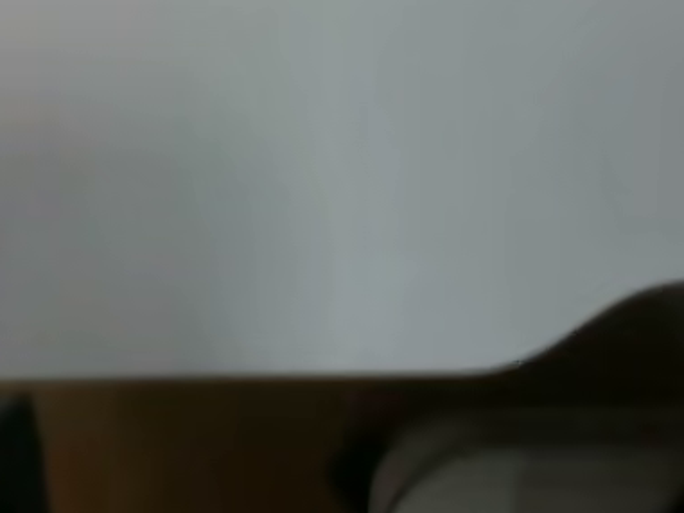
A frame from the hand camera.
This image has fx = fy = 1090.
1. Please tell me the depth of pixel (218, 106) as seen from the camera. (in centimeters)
About 28.3cm from the camera.
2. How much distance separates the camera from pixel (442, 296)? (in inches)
Its depth is about 11.3in.
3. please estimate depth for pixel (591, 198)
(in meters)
Maybe 0.287m.
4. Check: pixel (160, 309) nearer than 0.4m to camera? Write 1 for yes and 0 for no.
1
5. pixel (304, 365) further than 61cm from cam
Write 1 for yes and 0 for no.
0
